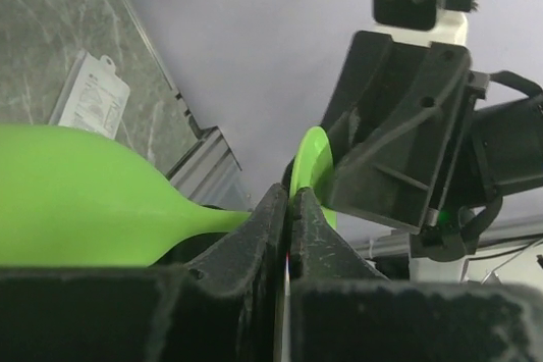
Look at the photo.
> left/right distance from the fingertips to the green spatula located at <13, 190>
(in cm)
left: 10.0
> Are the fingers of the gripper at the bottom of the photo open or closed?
The fingers are closed or very nearly closed, with their tips together.
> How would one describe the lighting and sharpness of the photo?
Rather dim and slightly soft
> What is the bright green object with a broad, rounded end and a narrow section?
It appears to be a utensil, such as a spatula or a spoon.
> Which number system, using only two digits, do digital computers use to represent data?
Binary
